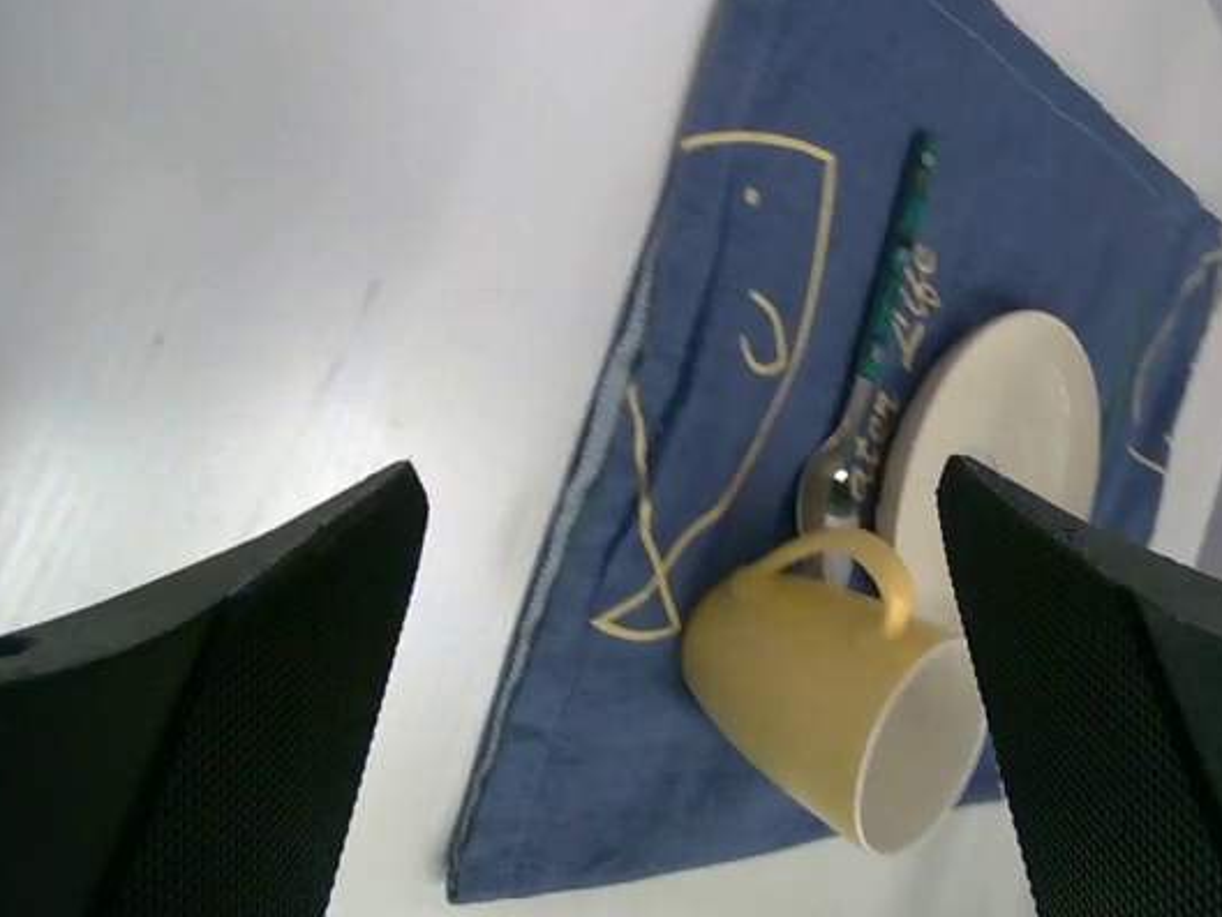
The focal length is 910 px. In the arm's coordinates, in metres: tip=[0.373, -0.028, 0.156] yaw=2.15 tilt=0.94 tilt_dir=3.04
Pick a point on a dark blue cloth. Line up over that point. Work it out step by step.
Dark blue cloth: at (853, 40)
Where the gripper would land: (347, 355)
Error right in the picture ≈ 0.213 m
Error up in the picture ≈ 0.105 m
Picture right, in the arm's axes = (cos(yaw), sin(yaw)) = (cos(2.15), sin(2.15)) = (-0.547, 0.837)
Picture up, in the arm's axes = (-sin(yaw), cos(yaw)) = (-0.837, -0.547)
Move = error right × picture right + error up × picture up = 0.213 × (-0.547, 0.837) + 0.105 × (-0.837, -0.547) = (-0.204, 0.121) m
New position = tip + move = (0.373, -0.028) + (-0.204, 0.121) = (0.169, 0.093) m
Length of the move = √((-0.204)² + 0.121²) = 0.237 m
Lined up already (within 0.02 m)? 0.237 ≥ 0.02, so no
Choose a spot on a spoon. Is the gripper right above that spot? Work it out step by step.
Spoon: at (823, 500)
Where the gripper would land: (347, 355)
Error right in the picture ≈ 0.197 m
Error up in the picture ≈ -0.087 m
Picture right, in the arm's axes = (cos(yaw), sin(yaw)) = (cos(2.15), sin(2.15)) = (-0.547, 0.837)
Picture up, in the arm's axes = (-sin(yaw), cos(yaw)) = (-0.837, -0.547)
Move = error right × picture right + error up × picture up = 0.197 × (-0.547, 0.837) + (-0.087) × (-0.837, -0.547) = (-0.035, 0.212) m
New position = tip + move = (0.373, -0.028) + (-0.035, 0.212) = (0.338, 0.184) m
Length of the move = √((-0.035)² + 0.212²) = 0.215 m
Lined up (within 0.02 m)? 0.215 ≥ 0.02, so no
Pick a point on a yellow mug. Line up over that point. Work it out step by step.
Yellow mug: at (837, 691)
Where the gripper would land: (347, 355)
Error right in the picture ≈ 0.127 m
Error up in the picture ≈ -0.121 m
Picture right, in the arm's axes = (cos(yaw), sin(yaw)) = (cos(2.15), sin(2.15)) = (-0.547, 0.837)
Picture up, in the arm's axes = (-sin(yaw), cos(yaw)) = (-0.837, -0.547)
Move = error right × picture right + error up × picture up = 0.127 × (-0.547, 0.837) + (-0.121) × (-0.837, -0.547) = (0.032, 0.172) m
New position = tip + move = (0.373, -0.028) + (0.032, 0.172) = (0.405, 0.144) m
Length of the move = √(0.032² + 0.172²) = 0.175 m
Lined up already (within 0.02 m)? 0.175 ≥ 0.02, so no
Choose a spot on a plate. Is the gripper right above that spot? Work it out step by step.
Plate: at (1008, 398)
Where the gripper would land: (347, 355)
Error right in the picture ≈ 0.355 m
Error up in the picture ≈ -0.069 m
Picture right, in the arm's axes = (cos(yaw), sin(yaw)) = (cos(2.15), sin(2.15)) = (-0.547, 0.837)
Picture up, in the arm's axes = (-sin(yaw), cos(yaw)) = (-0.837, -0.547)
Move = error right × picture right + error up × picture up = 0.355 × (-0.547, 0.837) + (-0.069) × (-0.837, -0.547) = (-0.136, 0.335) m
New position = tip + move = (0.373, -0.028) + (-0.136, 0.335) = (0.237, 0.307) m
Length of the move = √((-0.136)² + 0.335²) = 0.362 m
Lined up (within 0.02 m)? 0.362 ≥ 0.02, so no
